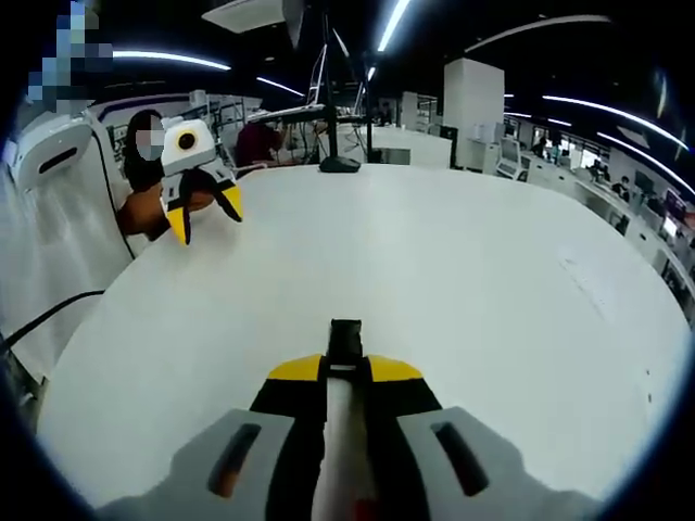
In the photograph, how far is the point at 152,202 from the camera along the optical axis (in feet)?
0.962

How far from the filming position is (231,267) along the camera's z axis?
0.209m

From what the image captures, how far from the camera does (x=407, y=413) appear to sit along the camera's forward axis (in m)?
0.062

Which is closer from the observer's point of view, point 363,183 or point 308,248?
point 308,248

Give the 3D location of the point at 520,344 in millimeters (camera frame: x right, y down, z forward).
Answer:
(125, 62, 120)

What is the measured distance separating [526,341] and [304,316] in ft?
0.547

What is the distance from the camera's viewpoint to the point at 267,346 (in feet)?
0.443

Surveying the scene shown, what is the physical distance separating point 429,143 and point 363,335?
208.4 centimetres

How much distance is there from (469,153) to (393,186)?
14.300 feet

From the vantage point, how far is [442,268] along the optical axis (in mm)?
199

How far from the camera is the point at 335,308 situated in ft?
0.535

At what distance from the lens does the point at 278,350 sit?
13.3cm

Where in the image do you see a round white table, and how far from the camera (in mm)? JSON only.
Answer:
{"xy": [489, 271], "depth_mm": 191}

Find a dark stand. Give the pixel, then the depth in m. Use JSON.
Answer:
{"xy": [339, 164], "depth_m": 0.504}

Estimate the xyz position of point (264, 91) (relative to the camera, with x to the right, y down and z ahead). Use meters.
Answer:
(-2.213, -4.527, 4.690)

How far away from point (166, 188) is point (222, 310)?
0.186 m

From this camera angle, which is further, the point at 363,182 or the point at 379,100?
the point at 379,100

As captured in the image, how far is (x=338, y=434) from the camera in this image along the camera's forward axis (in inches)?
3.50

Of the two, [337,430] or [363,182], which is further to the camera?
[363,182]
